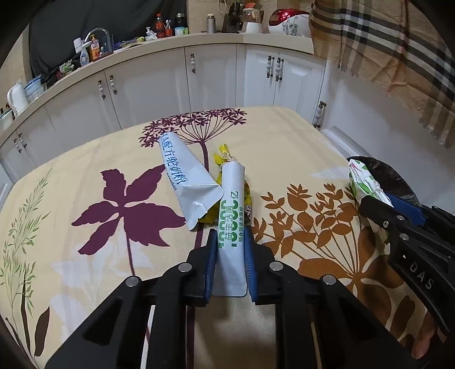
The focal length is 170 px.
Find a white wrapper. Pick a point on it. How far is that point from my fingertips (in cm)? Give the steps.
Where the fingertips would meet: at (229, 235), depth ≈ 13.1 cm
White wrapper: at (196, 190), depth ≈ 13.0 cm
Forward = object depth - fingertip depth = 13.0 - 13.1 = -0.1 cm
Right of the fingertips ≈ -2.5 cm
Down from the fingertips ≈ -3.5 cm
Total distance = sqrt(forward^2 + right^2 + down^2) = sqrt((-0.1)^2 + (-2.5)^2 + (-3.5)^2) = 4.3 cm
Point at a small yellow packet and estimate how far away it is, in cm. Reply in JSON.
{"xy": [210, 218], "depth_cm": 13.2}
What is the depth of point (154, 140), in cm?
21.9
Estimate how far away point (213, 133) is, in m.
0.225
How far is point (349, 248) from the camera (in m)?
0.117
